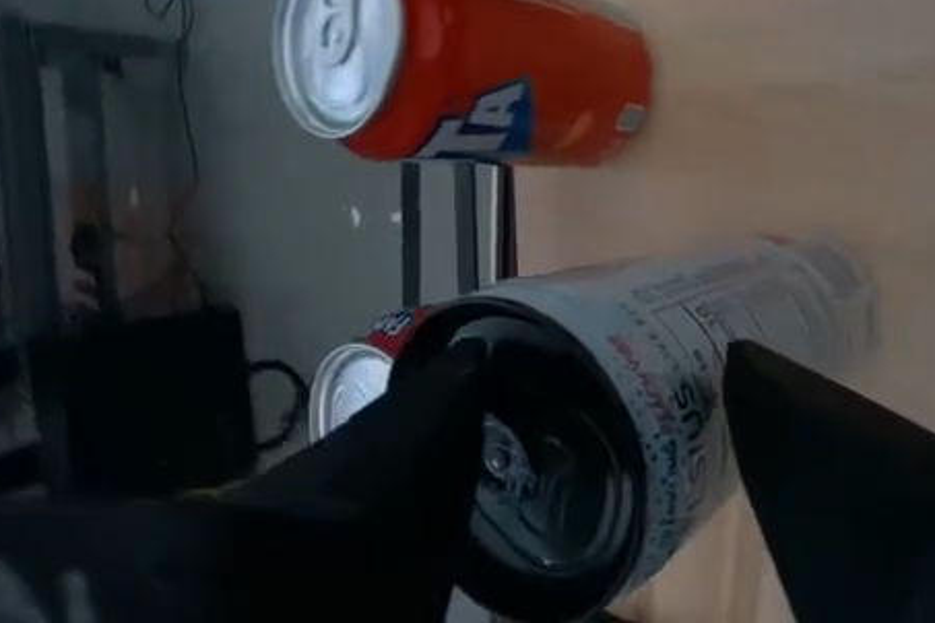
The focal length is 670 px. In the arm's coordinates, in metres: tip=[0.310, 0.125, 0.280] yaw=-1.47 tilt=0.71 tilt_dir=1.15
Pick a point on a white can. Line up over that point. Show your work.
White can: pixel (713, 322)
Where the gripper would land: (613, 373)
Offset right in the picture ≈ 0.002 m
Offset up in the picture ≈ 0.005 m
Picture right, in the arm's axes = (cos(yaw), sin(yaw)) = (cos(-1.47), sin(-1.47)) = (0.101, -0.995)
Picture up, in the arm's axes = (-sin(yaw), cos(yaw)) = (0.995, 0.101)
Move = offset right × picture right + offset up × picture up = 0.002 × (0.101, -0.995) + 0.005 × (0.995, 0.101) = (0.005, -0.001) m
Target = tip + move = (0.310, 0.125) + (0.005, -0.001) = (0.315, 0.124) m
Length of the move = √(0.005² + (-0.001)²) = 0.005 m
Lined up before the move (within 0.02 m)? 0.005 < 0.02, so yes
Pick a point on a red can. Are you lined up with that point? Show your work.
Red can: pixel (475, 77)
Where the gripper would land: (613, 373)
Offset right in the picture ≈ -0.066 m
Offset up in the picture ≈ 0.065 m
Picture right, in the arm's axes = (cos(yaw), sin(yaw)) = (cos(-1.47), sin(-1.47)) = (0.101, -0.995)
Picture up, in the arm's axes = (-sin(yaw), cos(yaw)) = (0.995, 0.101)
Move = offset right × picture right + offset up × picture up = -0.066 × (0.101, -0.995) + 0.065 × (0.995, 0.101) = (0.058, 0.072) m
Target = tip + move = (0.310, 0.125) + (0.058, 0.072) = (0.368, 0.197) m
Length of the move = √(0.058² + 0.072²) = 0.092 m
Lined up (within 0.02 m)? 0.092 ≥ 0.02, so no
